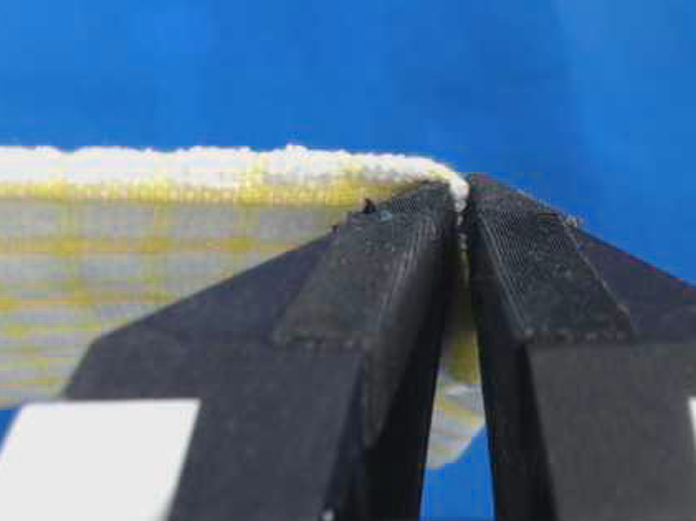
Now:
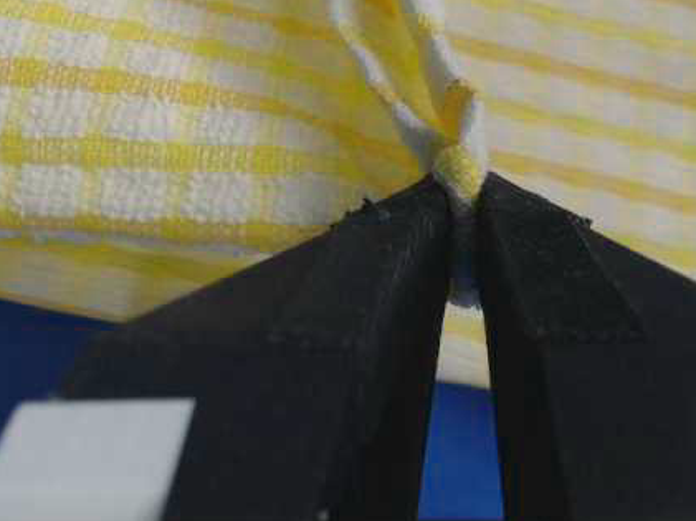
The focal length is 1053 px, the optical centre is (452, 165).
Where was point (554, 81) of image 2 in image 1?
out of view
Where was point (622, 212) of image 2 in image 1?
out of view
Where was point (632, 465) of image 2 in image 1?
on the gripper
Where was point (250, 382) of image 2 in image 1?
on the gripper
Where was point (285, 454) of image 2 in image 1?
on the gripper
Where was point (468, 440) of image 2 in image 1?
out of view
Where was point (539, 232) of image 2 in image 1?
on the gripper
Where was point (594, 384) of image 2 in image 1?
on the gripper
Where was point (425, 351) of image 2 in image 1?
on the gripper
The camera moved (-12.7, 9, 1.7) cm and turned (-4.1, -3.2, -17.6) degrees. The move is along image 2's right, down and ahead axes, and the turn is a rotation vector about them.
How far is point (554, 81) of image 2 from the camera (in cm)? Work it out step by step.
Same point in image 1: out of view, so can't triangulate
Depth by eye ~ 24.3 cm
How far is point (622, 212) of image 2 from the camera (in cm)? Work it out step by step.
Same point in image 1: out of view, so can't triangulate
Depth by eye ~ 23.6 cm
